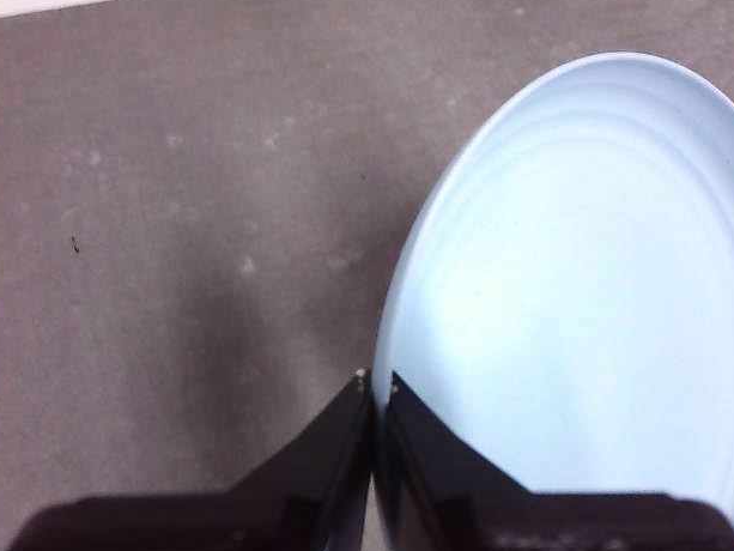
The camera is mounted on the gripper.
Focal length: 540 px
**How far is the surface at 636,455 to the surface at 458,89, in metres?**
Estimated: 0.425 m.

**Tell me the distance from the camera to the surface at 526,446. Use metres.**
Somewhere near 0.171 m.

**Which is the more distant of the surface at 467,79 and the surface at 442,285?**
The surface at 467,79 is the farther one.

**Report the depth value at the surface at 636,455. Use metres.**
It's roughly 0.190 m from the lens.

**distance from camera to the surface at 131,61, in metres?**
0.515 m or so.

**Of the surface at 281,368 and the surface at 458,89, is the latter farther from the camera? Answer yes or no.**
yes

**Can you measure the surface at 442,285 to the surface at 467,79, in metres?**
Straight line: 0.442 m.

